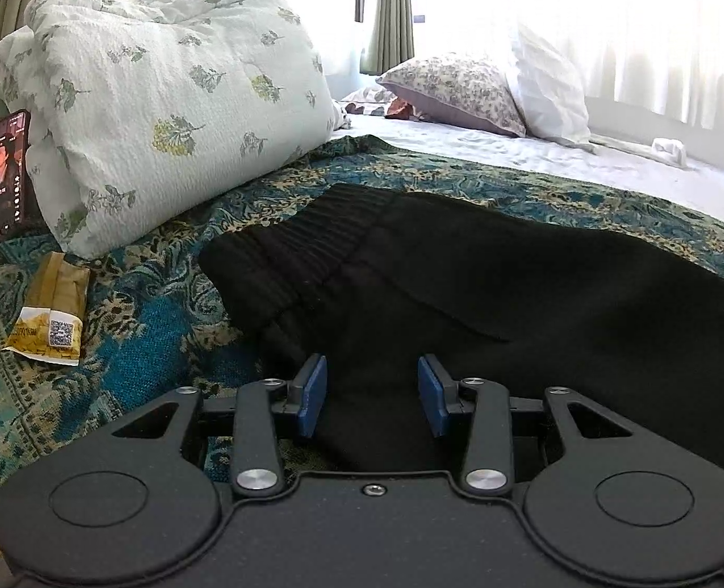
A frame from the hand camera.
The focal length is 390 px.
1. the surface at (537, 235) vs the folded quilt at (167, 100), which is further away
The folded quilt at (167, 100)
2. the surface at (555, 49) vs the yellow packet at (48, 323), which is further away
The surface at (555, 49)
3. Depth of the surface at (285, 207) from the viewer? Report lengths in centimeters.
35.9 centimeters
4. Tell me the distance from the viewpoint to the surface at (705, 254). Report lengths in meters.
0.284 meters
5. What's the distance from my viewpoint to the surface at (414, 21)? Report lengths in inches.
56.2 inches
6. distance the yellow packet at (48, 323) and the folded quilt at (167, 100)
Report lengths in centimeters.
23.0 centimeters
